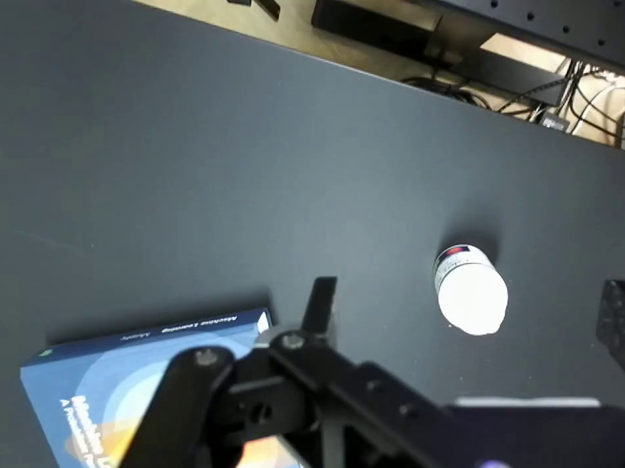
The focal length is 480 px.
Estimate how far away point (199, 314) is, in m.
0.486
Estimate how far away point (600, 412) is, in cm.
9.5
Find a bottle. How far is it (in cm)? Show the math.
Pixel: (472, 298)
Edges: (437, 296), (505, 283)
Size in pixels = sqrt((505 - 437)^2 + (296 - 283)^2) = 69 px
Actual size: about 5.4 cm
Distance = focal length * actual size / size in pixels = 480 * 5.4 / 69 = 37.6 cm
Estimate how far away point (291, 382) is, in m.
0.106
